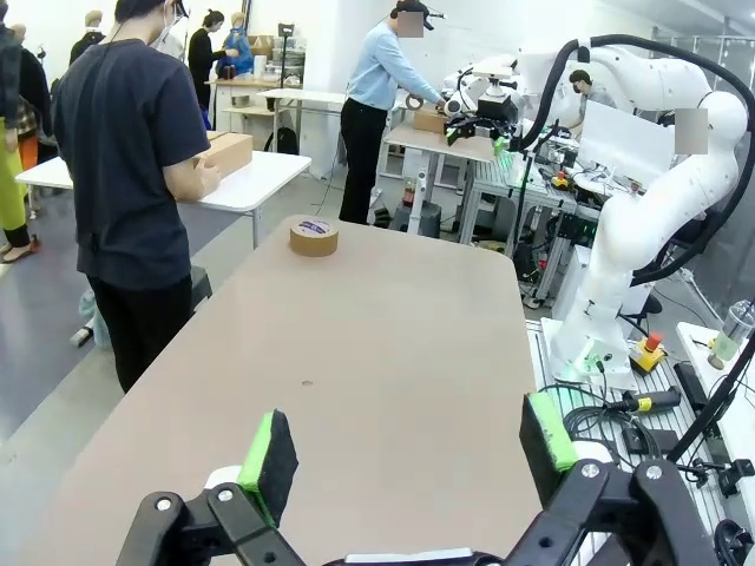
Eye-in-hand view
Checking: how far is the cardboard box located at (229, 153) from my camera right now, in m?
~1.309 meters.
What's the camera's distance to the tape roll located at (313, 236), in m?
~0.896 meters.
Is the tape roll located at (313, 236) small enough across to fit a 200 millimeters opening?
Yes.
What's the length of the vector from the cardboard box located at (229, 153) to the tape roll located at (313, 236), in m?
~0.655 meters.
